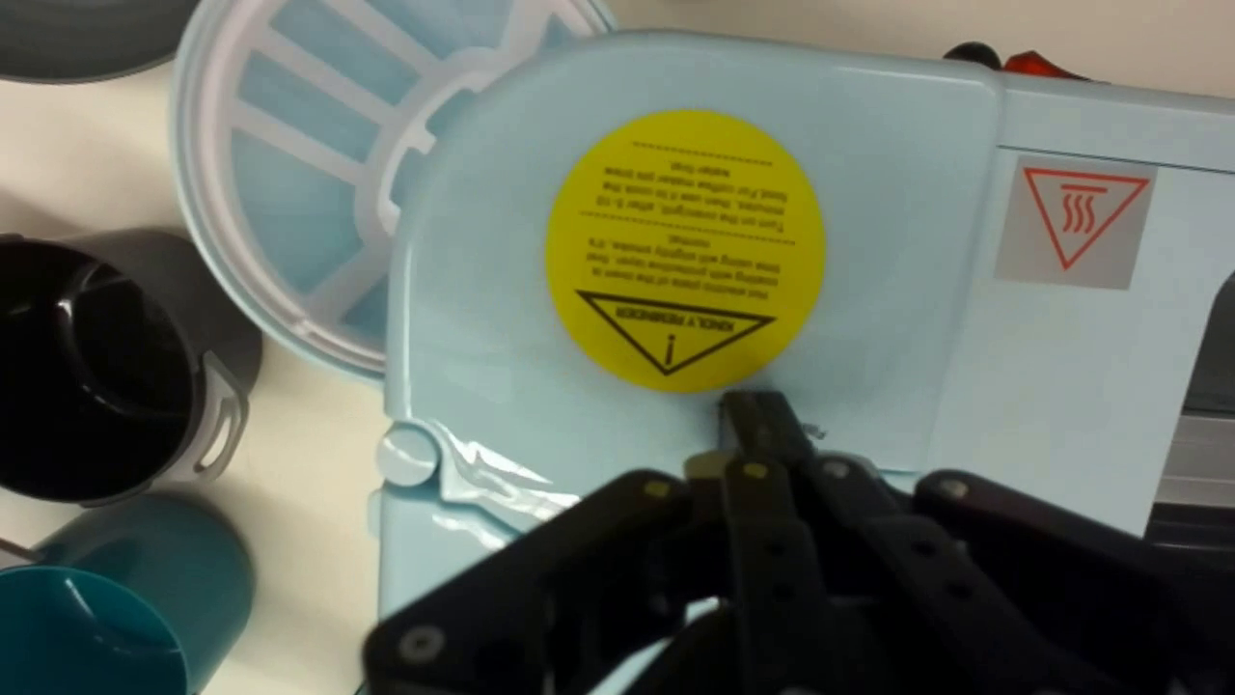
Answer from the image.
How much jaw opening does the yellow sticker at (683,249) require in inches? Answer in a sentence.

The estimated width of the yellow sticker at (683,249) is 2.5 inches.

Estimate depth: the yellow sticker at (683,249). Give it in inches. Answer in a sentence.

From where the picture was taken, the yellow sticker at (683,249) is about 6.4 inches away.

